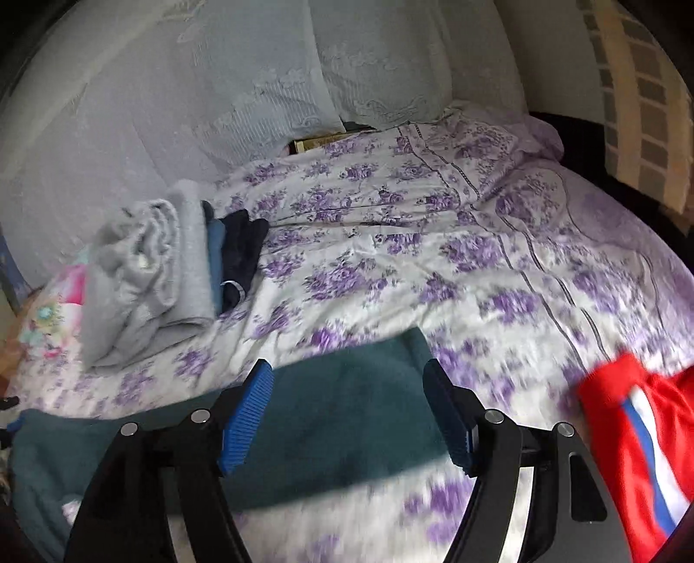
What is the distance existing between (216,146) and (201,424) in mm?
575

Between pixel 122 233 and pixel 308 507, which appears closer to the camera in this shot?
pixel 308 507

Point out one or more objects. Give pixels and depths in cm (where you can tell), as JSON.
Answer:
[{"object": "bed", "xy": [391, 277], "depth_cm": 27.0}, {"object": "red garment", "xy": [638, 446]}, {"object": "wall", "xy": [152, 108]}, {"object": "folded grey garment", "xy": [148, 277], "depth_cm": 18.5}, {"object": "dark teal pants", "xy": [338, 416], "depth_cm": 16.0}]

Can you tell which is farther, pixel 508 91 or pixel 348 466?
pixel 508 91

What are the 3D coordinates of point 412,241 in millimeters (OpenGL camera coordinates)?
(77, 64, -310)

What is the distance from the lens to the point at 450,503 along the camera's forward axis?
0.102 metres

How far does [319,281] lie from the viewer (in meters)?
0.295

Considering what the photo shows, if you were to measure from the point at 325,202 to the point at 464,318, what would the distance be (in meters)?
0.275

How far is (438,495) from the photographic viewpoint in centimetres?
10.8

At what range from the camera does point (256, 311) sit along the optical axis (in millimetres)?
267

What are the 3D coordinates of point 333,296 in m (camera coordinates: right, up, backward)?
(-0.014, -0.002, -0.269)

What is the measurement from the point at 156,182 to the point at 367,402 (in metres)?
0.701

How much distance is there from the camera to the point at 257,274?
12.80 inches

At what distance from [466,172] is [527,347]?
0.301m

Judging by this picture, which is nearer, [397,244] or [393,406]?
[393,406]

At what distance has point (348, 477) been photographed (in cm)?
12.9

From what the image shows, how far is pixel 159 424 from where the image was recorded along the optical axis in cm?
16.0

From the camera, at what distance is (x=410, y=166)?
40.3 cm
